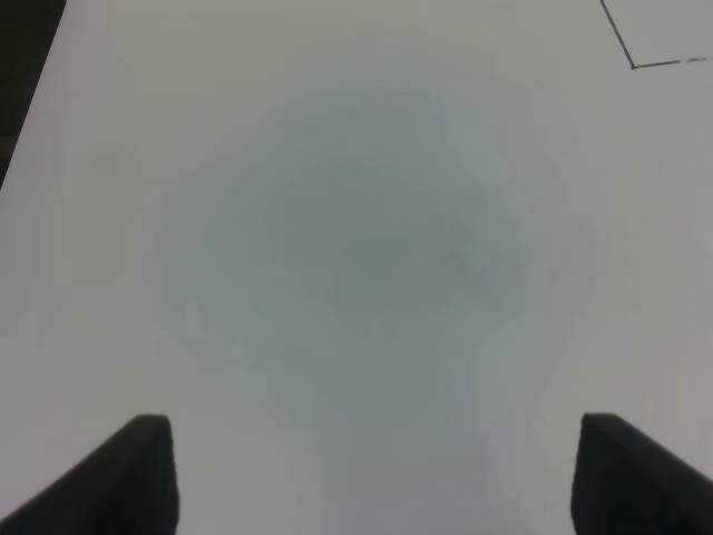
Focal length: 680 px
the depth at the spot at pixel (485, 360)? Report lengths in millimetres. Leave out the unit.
372
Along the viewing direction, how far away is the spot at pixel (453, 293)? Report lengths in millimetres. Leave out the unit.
398
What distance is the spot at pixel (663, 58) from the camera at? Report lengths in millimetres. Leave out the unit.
490
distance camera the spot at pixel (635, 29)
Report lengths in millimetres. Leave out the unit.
511
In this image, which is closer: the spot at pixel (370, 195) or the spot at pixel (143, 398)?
spot at pixel (143, 398)
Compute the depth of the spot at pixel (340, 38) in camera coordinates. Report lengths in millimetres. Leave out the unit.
543
